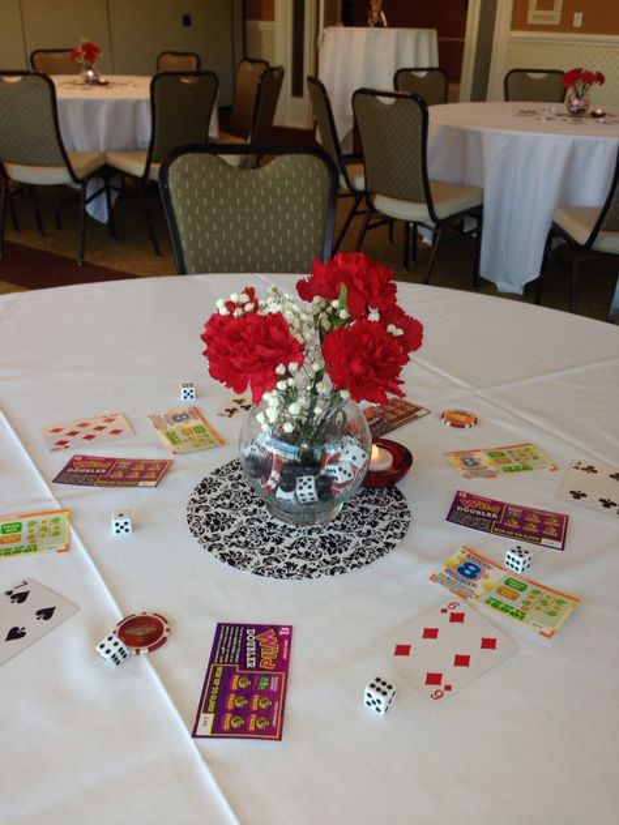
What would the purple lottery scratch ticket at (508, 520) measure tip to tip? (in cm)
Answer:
10.3 cm
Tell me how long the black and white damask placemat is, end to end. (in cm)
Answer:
18.5 cm
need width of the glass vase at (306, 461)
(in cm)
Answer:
10.8 cm
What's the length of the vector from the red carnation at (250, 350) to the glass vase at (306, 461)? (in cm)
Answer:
13.0 cm
